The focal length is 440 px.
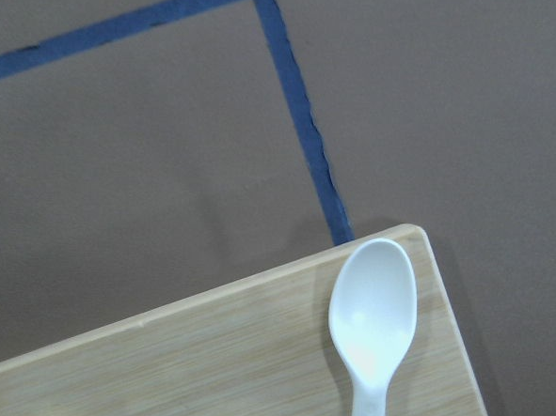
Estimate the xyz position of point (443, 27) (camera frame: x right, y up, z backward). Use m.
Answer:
(0.072, 0.079, -0.192)

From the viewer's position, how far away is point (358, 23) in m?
0.19

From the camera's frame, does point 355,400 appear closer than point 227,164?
Yes

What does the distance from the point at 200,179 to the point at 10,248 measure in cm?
8.8

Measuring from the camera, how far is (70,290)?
0.19 metres

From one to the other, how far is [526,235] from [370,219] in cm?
7.0

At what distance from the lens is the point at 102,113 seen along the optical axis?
0.19 meters

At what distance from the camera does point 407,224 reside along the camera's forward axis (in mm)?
187

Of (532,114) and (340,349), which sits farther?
(532,114)

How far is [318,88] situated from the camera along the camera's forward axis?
0.628ft

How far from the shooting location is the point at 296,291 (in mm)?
176

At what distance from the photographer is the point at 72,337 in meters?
0.19

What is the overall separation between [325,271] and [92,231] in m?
0.10

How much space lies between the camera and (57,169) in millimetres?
190

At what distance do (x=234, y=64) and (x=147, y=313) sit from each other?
11.3cm

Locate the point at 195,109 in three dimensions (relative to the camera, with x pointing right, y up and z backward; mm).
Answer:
(-36, 43, -191)

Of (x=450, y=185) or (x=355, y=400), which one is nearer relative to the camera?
(x=355, y=400)

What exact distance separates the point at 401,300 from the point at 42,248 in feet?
0.50

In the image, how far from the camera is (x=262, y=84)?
19.1 centimetres

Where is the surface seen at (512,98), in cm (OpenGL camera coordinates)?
(10.3, 4.8, -19.3)

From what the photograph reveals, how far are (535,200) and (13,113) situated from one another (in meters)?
0.23
